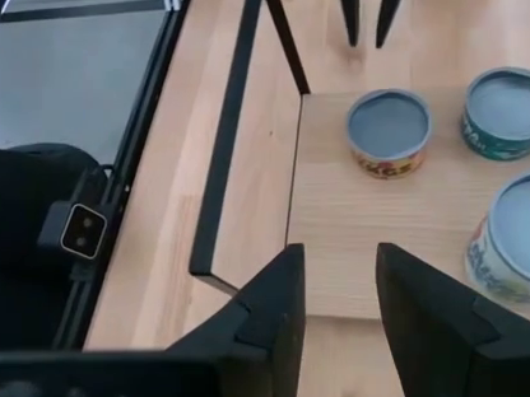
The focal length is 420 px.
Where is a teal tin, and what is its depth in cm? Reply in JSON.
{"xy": [512, 99], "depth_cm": 31.1}
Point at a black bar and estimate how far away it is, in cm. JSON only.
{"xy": [149, 4], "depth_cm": 64.4}
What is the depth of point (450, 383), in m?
0.066
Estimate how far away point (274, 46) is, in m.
0.285
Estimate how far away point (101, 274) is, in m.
0.397
